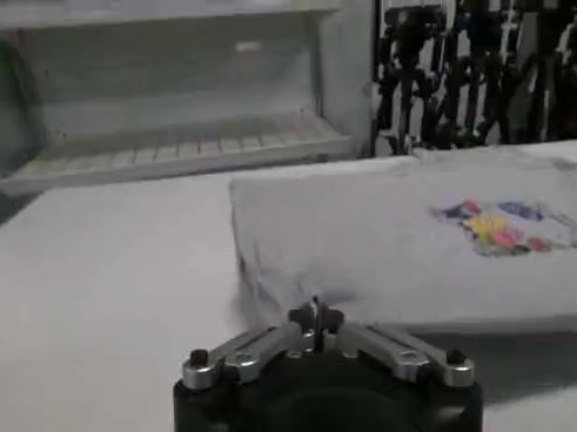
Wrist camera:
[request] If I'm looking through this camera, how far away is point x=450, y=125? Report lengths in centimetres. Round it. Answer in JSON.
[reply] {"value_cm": 127}
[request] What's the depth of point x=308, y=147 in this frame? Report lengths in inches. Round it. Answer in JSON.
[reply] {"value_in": 42}
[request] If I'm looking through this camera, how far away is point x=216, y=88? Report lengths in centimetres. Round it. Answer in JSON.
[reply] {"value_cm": 132}
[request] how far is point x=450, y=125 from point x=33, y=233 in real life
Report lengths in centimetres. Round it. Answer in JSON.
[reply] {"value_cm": 120}
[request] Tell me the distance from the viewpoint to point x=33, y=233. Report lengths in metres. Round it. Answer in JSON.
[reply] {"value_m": 0.53}
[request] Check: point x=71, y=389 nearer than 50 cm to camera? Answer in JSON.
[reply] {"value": true}
